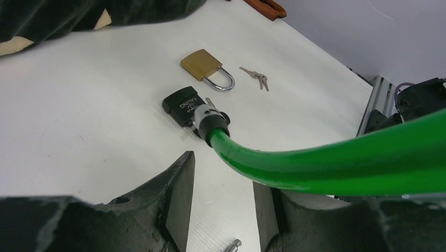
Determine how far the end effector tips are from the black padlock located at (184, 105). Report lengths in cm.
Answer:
It's 20.2 centimeters.
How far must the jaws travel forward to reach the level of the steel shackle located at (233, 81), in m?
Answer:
0.258 meters ahead.
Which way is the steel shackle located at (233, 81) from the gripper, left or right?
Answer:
Should be right.
